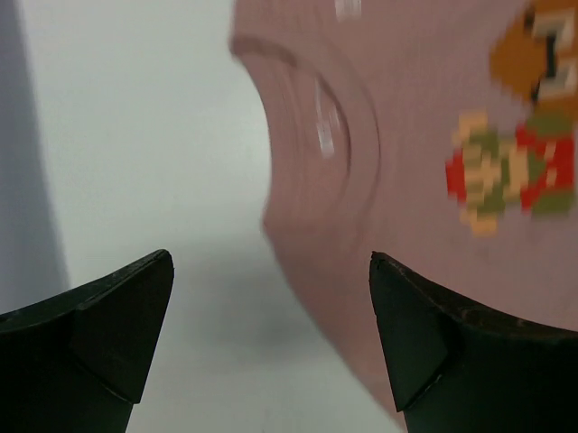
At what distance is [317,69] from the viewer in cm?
28.2

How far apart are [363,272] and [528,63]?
8.29 inches

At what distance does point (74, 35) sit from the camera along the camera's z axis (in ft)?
0.956

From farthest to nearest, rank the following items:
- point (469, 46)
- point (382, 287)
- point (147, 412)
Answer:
point (147, 412), point (469, 46), point (382, 287)

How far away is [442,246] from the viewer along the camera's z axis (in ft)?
0.947

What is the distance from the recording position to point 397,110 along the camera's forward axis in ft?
0.928

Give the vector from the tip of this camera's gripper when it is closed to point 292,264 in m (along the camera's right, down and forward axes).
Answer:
(0.014, 0.021, 0.147)

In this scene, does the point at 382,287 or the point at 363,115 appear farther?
the point at 363,115

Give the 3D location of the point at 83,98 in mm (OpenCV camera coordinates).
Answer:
(-167, -102, 294)

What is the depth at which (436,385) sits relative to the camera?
83 millimetres

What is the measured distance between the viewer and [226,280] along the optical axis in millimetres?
300

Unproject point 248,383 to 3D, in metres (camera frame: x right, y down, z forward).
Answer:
(-0.029, 0.142, 0.305)

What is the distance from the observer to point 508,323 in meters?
0.073

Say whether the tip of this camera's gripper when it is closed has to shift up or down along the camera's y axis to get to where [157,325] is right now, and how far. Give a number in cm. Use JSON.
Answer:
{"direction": "down", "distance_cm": 2.3}

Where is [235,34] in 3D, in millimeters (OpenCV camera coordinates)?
(-38, -149, 283)

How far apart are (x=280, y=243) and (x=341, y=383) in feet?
0.434

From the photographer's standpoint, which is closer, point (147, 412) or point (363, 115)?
point (363, 115)

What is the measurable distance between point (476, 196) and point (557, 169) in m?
0.067

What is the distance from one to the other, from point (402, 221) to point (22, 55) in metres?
0.348

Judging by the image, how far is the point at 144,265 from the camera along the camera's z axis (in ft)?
0.401

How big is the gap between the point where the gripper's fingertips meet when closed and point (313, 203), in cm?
14.7

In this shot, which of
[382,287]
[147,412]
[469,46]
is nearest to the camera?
[382,287]

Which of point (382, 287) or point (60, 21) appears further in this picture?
point (60, 21)

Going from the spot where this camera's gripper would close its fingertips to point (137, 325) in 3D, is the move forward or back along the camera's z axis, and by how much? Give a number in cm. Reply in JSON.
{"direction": "back", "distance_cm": 3.5}

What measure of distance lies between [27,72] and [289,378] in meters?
0.343

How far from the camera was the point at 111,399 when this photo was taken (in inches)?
3.85

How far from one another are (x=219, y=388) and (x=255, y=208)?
0.523ft
